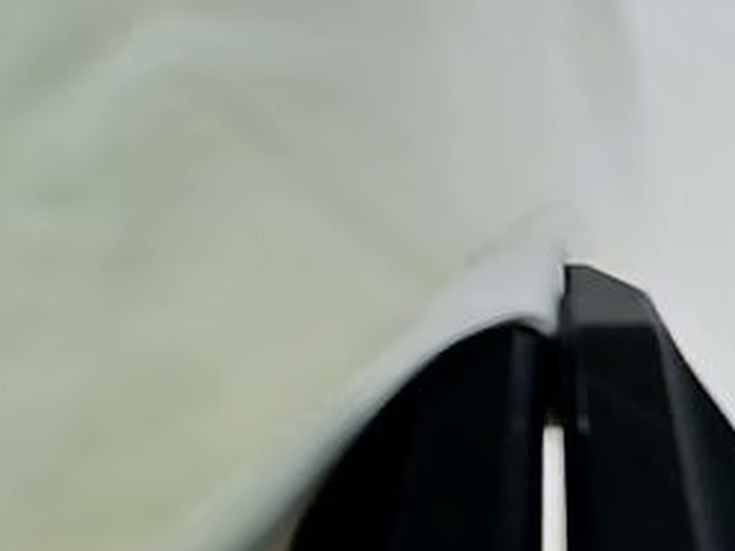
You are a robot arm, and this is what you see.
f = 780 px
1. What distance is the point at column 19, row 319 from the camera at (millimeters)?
Maybe 118 millimeters.
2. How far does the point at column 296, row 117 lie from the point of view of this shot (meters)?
Looks like 0.149 meters.
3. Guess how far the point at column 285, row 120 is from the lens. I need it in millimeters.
Depth: 147 millimeters.
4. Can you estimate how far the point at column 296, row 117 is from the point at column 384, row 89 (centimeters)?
My estimate is 2.4 centimeters.
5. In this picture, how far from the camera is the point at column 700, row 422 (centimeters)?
Depth: 6.4 centimeters.
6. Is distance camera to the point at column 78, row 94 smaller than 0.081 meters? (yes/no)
no
